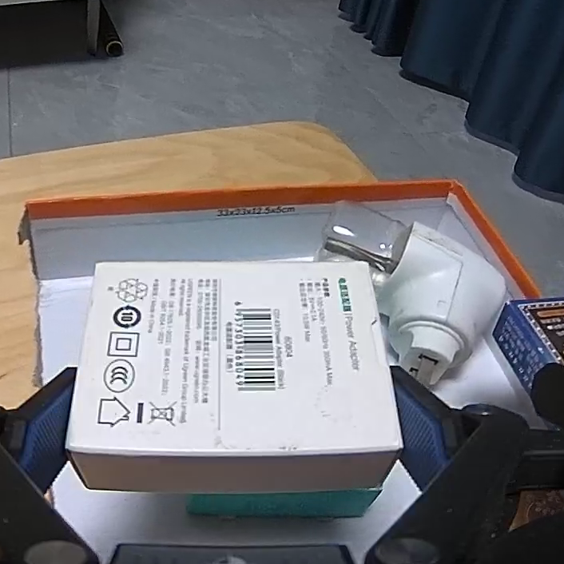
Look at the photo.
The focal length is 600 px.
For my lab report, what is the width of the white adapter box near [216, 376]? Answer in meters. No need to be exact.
~0.07 m
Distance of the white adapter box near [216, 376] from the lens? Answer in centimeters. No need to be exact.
~14 cm
